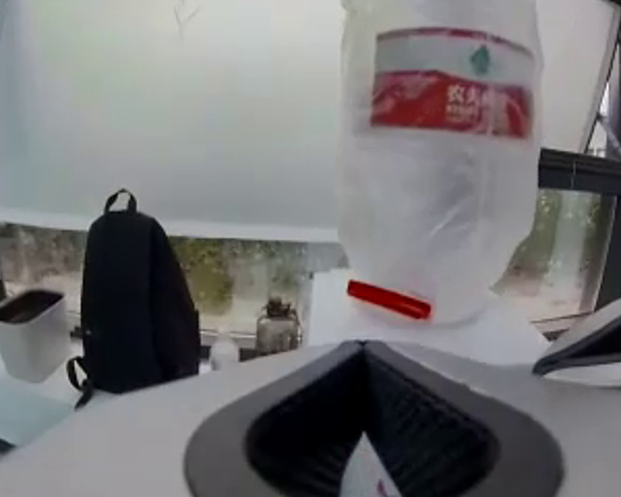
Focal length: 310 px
[request] Could you estimate how far the bottle at (439, 112) is from the camera?
1: 14 cm
2: 7 cm
3: 25 cm
4: 47 cm
[reply] 3
[request] Could you estimate how far the spot at pixel (452, 135) is from the camera?
1: 12 cm
2: 8 cm
3: 25 cm
4: 17 cm
[reply] 3
[request] Could you estimate how far the spot at pixel (127, 290) is from the camera?
1: 27 cm
2: 76 cm
3: 45 cm
[reply] 2
[request] Could you estimate how far the spot at pixel (297, 15) is from the camera?
1: 77 cm
2: 39 cm
[reply] 1
[request] Could you estimate how far the spot at pixel (435, 123) is from the camera?
1: 18 cm
2: 26 cm
[reply] 2
